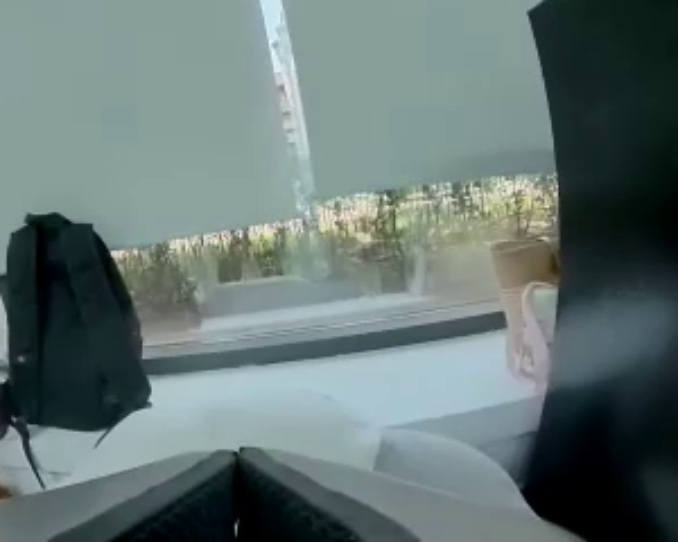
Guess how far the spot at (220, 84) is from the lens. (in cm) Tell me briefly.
The spot at (220, 84) has a depth from the camera of 64.3 cm.
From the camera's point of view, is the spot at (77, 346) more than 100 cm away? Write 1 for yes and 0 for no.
0
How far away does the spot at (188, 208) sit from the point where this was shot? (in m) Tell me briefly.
From the lens, the spot at (188, 208) is about 0.697 m away.
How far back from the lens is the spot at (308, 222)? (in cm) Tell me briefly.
The range from the camera to the spot at (308, 222) is 87.8 cm.
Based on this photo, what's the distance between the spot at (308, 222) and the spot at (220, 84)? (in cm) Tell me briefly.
As the crow flies, the spot at (308, 222) to the spot at (220, 84) is 39.7 cm.
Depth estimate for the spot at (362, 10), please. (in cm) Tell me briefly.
Relative to the camera, the spot at (362, 10) sits at a depth of 63.5 cm.
